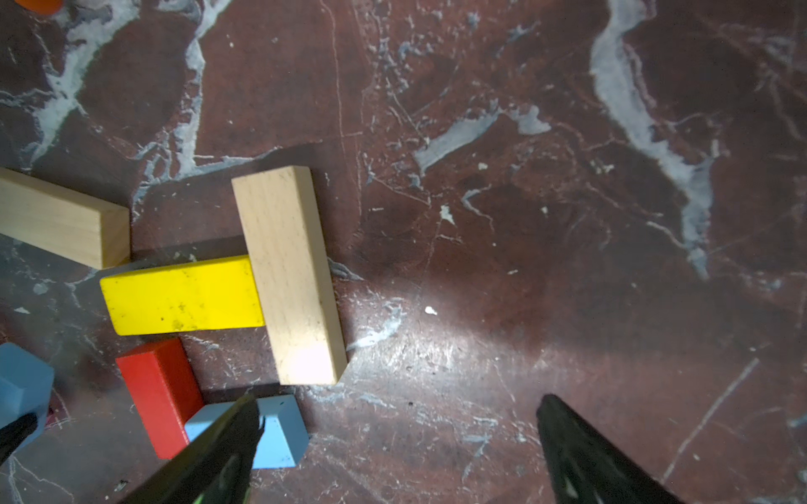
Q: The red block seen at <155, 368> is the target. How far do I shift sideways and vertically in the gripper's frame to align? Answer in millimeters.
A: The in-plane displacement from the gripper axis to the red block seen at <155, 368> amounts to 127 millimeters left and 32 millimeters down.
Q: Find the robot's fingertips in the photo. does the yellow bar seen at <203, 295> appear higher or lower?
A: The yellow bar seen at <203, 295> is higher in the photo.
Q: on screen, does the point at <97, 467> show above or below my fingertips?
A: In the image, the point at <97, 467> is below the fingertips.
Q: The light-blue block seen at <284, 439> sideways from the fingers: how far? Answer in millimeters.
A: Centering the tool tip on the light-blue block seen at <284, 439> calls for a sideways translation of 56 millimeters left.
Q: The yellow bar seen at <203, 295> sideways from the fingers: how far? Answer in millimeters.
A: Centering the tool tip on the yellow bar seen at <203, 295> calls for a sideways translation of 92 millimeters left.
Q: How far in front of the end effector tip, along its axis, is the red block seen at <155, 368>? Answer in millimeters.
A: The remaining forward travel before the fingers are even with the red block seen at <155, 368> is 42 millimeters.
